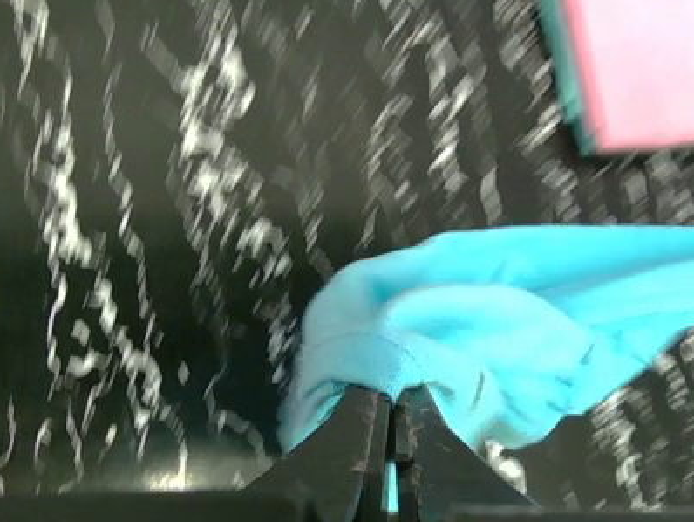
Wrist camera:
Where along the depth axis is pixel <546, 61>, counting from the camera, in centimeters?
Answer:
70.2 cm.
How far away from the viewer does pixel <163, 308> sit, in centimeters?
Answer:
47.3 cm.
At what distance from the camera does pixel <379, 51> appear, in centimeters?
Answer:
61.3 cm.
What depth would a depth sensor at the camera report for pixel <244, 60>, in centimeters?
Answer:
55.5 cm.
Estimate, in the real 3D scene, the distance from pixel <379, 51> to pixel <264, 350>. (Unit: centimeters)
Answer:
29.1 cm.
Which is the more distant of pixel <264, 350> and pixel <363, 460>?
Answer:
Pixel <264, 350>.
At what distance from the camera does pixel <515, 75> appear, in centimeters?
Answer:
67.7 cm.
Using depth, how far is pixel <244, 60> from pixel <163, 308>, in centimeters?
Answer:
21.2 cm.
